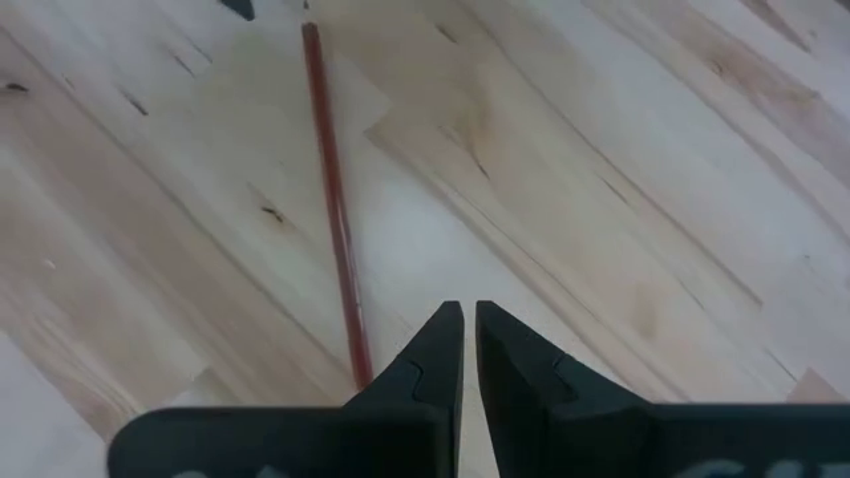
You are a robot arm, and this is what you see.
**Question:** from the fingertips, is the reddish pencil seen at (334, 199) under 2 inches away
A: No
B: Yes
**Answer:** A

